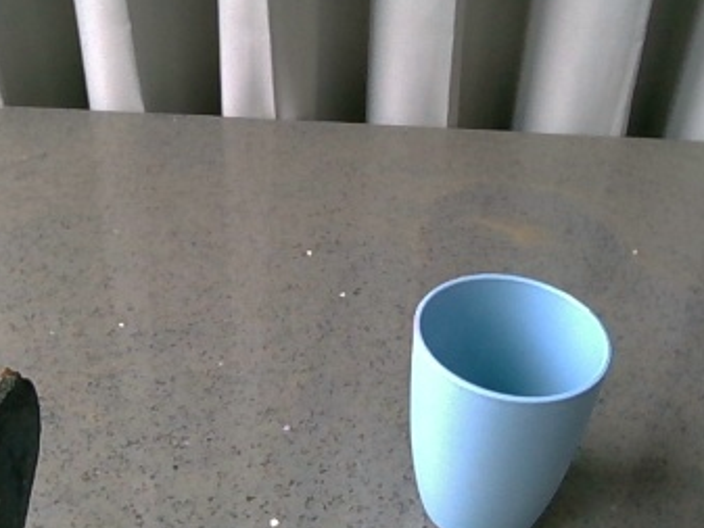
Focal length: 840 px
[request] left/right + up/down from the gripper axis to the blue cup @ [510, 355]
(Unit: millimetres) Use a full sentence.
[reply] To center the blue cup @ [510, 355] on the tool axis, the gripper moves 92 millimetres right and 171 millimetres down.
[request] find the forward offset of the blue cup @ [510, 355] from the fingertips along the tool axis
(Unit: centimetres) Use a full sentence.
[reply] Depth-wise, along the approach, the blue cup @ [510, 355] lies in front of the fingers by 22.1 centimetres.
